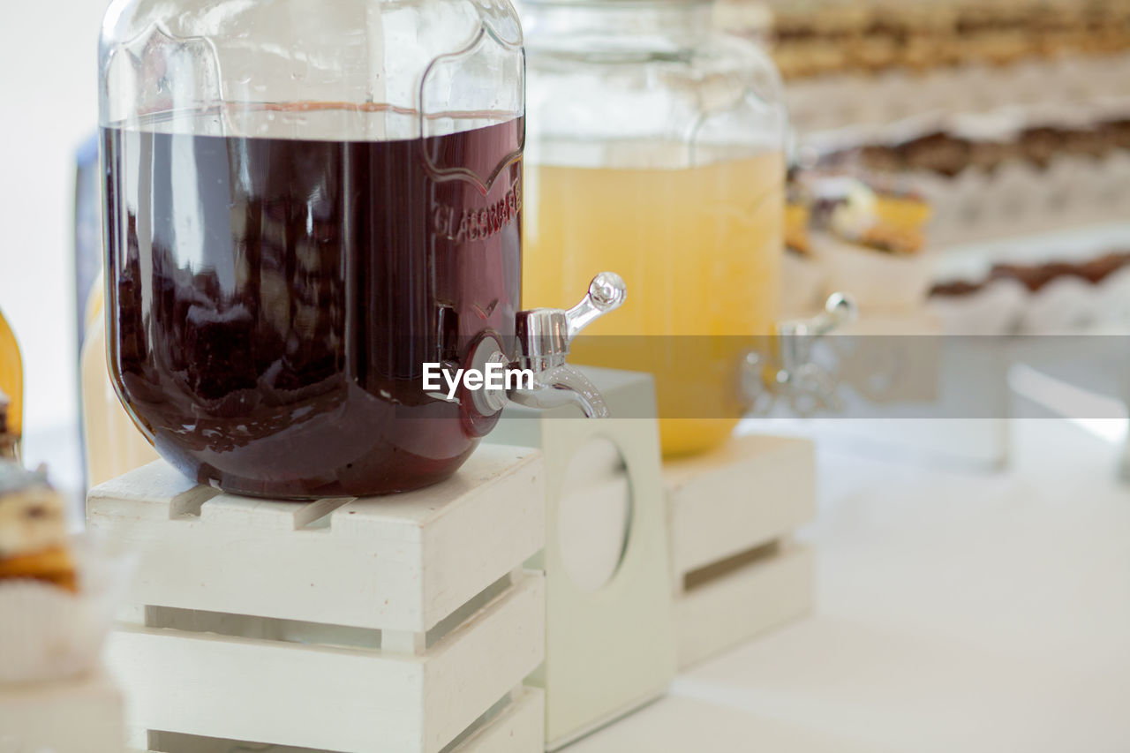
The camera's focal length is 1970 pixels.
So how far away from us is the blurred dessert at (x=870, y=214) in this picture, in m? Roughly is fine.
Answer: About 1.18 m
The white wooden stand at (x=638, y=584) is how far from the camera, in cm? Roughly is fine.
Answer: About 90 cm
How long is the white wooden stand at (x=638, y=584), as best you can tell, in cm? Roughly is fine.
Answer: About 16 cm
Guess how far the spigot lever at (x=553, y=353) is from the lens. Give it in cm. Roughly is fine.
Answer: About 76 cm
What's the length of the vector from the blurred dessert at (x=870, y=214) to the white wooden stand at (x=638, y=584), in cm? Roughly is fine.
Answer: About 37 cm
